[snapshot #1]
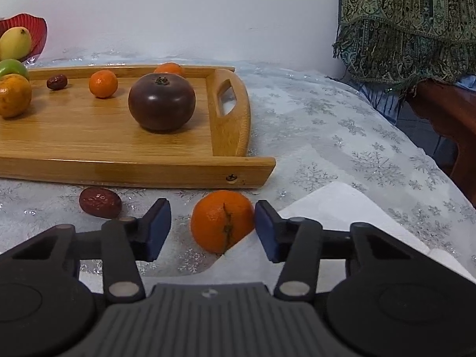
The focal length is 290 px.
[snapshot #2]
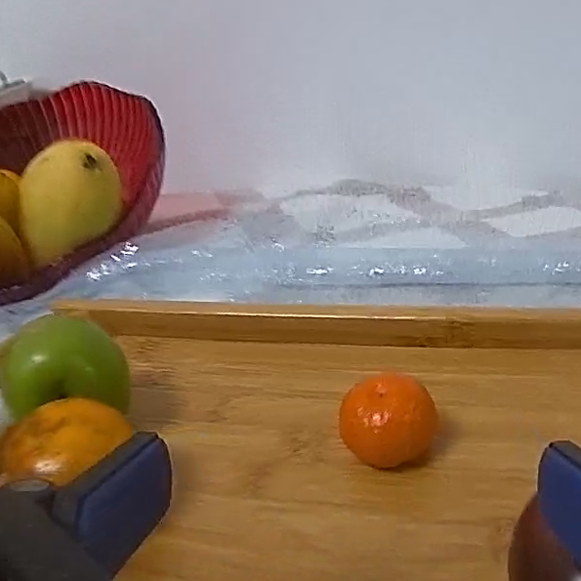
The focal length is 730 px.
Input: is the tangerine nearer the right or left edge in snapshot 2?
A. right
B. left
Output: A
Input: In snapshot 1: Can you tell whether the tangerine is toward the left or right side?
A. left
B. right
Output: A
